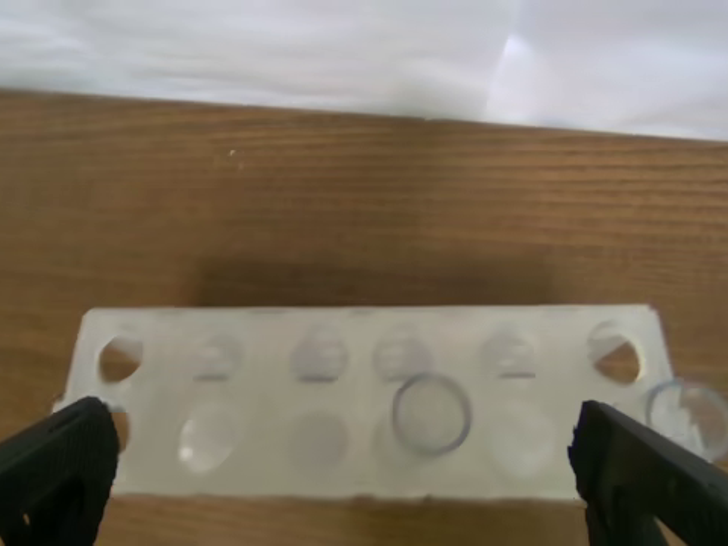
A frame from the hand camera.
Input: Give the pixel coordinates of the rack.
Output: <263, 398>
